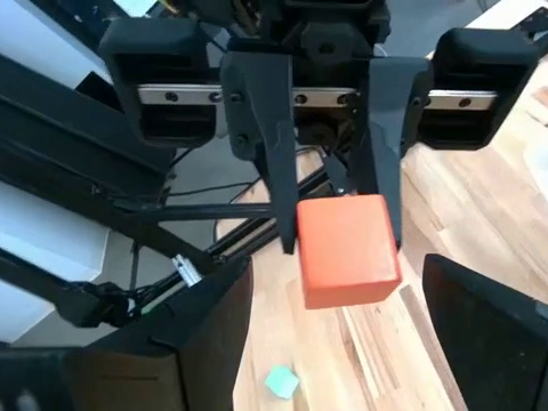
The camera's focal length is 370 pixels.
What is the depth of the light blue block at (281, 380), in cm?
53.0
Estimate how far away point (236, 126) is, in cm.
16.6
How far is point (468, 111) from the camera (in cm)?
19.3
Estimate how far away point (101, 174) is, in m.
2.60
